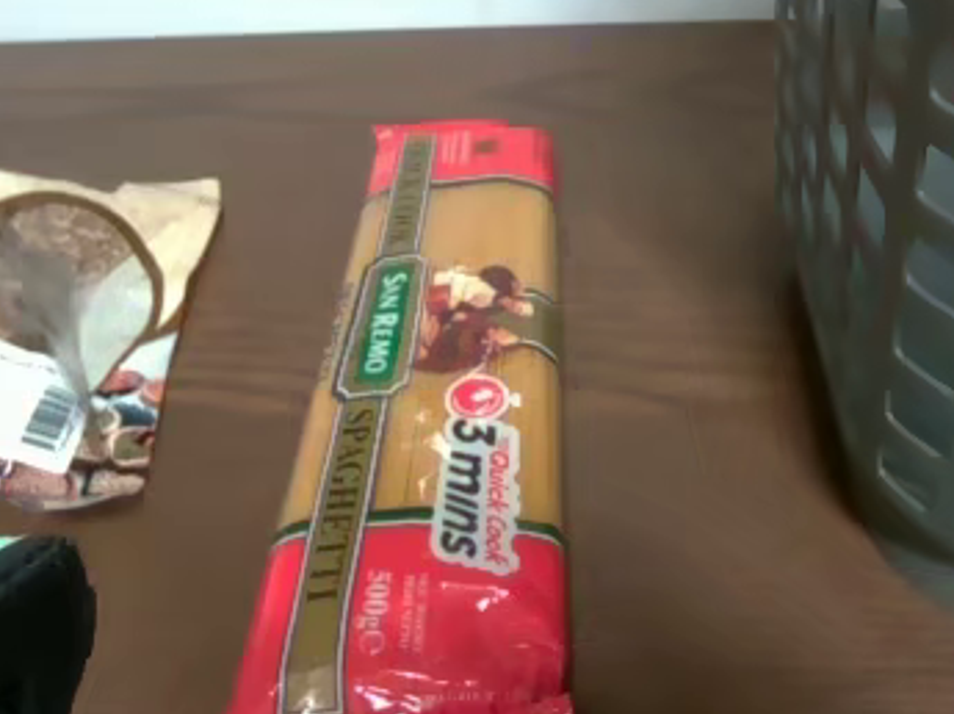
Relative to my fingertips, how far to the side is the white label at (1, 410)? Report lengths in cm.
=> 17.6 cm to the left
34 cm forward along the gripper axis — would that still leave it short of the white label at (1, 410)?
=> nope
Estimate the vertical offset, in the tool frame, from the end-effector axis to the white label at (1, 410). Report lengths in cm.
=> 10.6 cm down
